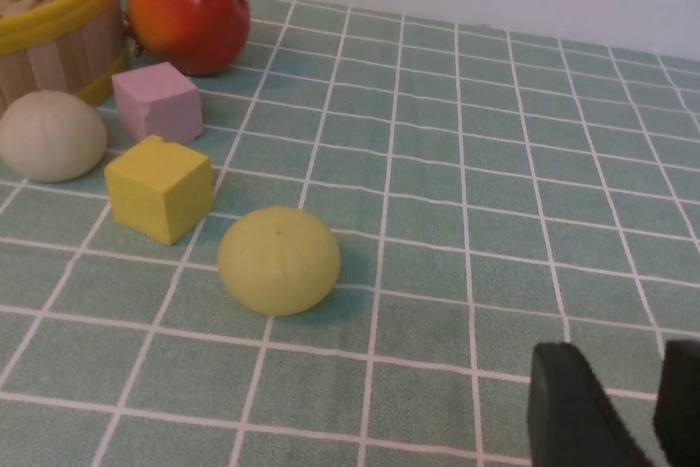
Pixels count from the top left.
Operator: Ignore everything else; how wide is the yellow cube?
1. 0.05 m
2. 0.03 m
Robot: 1
